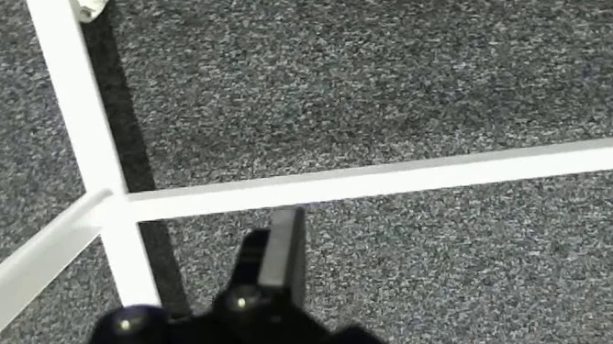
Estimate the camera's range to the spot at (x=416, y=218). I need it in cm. 102.6cm.
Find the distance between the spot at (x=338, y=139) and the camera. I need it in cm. 99.4cm.
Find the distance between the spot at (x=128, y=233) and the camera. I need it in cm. 100.4cm.
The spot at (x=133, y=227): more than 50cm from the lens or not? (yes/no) Yes.
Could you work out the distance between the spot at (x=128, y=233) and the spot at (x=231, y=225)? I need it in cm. 16.6cm.
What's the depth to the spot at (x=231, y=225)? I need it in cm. 107.3cm.
